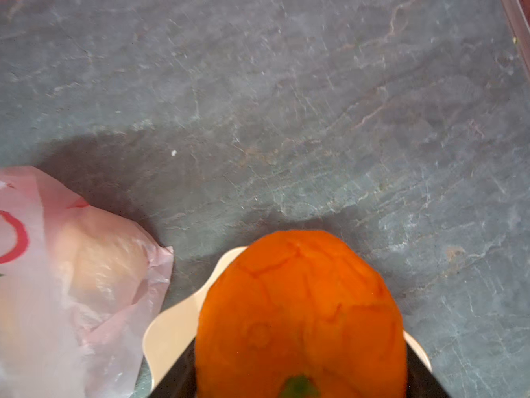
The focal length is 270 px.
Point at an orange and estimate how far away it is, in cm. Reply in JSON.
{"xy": [277, 341], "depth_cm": 6.3}
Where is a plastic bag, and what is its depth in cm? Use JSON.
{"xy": [43, 277], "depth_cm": 18.9}
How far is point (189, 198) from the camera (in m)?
0.320
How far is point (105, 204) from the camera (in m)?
0.325
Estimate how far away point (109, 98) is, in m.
0.354
